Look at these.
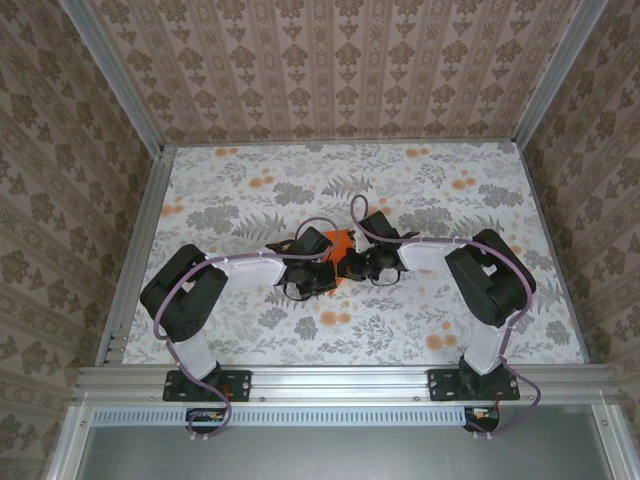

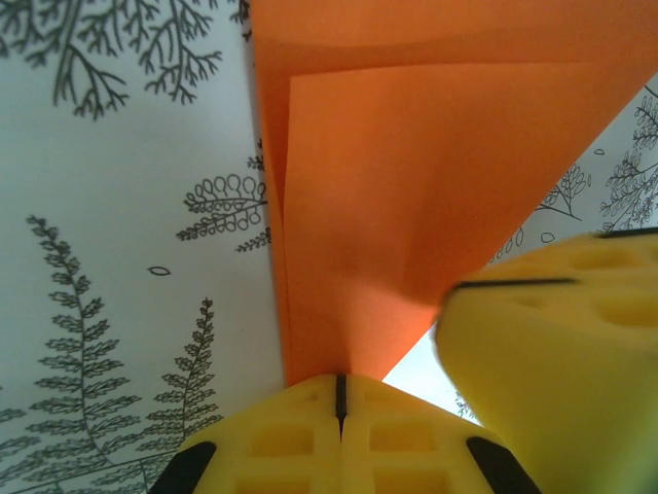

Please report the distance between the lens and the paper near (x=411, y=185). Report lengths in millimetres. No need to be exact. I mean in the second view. 81
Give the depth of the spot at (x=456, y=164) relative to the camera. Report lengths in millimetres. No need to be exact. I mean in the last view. 84
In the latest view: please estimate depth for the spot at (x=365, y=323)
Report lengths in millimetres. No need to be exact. 89
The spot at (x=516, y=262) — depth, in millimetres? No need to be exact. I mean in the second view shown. 82
